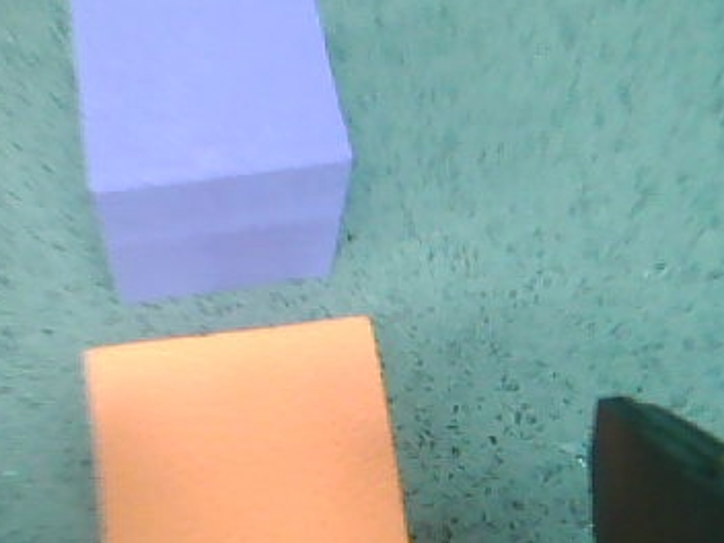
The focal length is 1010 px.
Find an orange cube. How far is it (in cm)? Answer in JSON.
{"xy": [251, 515], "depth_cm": 19.0}
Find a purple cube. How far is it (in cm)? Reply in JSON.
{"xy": [216, 140], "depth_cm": 23.2}
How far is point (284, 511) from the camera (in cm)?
19.0
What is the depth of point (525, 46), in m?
0.320
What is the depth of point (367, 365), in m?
0.204
